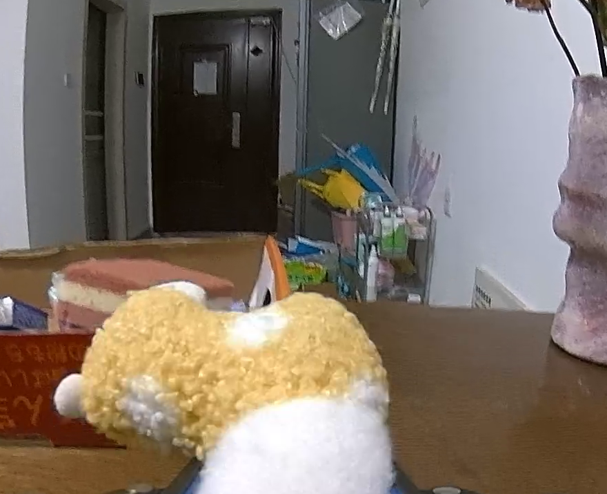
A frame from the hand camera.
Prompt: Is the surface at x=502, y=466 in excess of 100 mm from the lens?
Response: Yes.

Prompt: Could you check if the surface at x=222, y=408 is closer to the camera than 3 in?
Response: No.

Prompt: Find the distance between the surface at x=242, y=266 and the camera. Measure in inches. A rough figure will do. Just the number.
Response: 18

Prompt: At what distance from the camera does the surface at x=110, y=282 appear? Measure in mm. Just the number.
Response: 262

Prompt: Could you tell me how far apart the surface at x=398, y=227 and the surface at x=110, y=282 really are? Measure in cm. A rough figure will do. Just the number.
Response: 162

